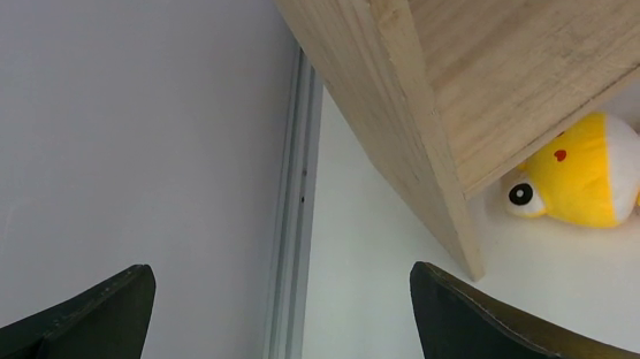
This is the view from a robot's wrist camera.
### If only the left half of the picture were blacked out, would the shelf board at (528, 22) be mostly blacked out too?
no

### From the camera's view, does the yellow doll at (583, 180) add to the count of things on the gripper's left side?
no

